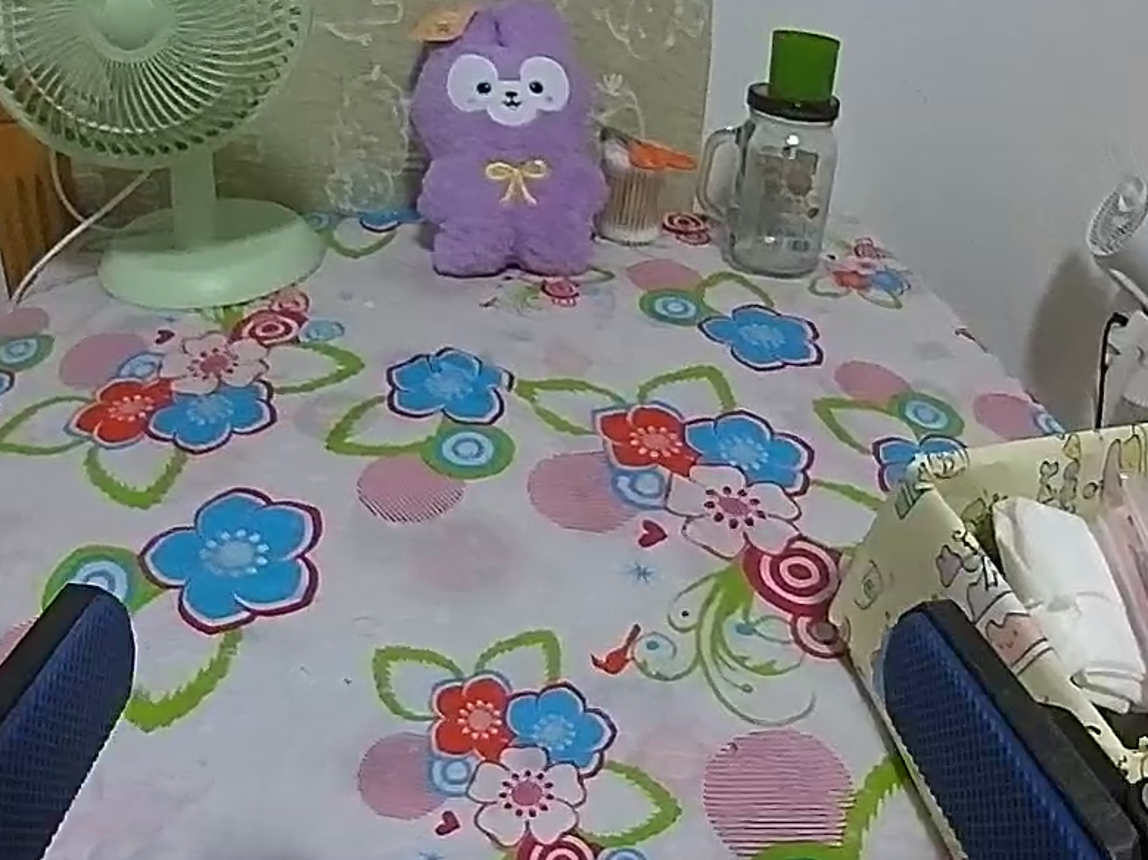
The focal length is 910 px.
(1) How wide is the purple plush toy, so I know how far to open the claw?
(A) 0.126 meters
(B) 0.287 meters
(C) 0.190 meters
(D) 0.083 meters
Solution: A
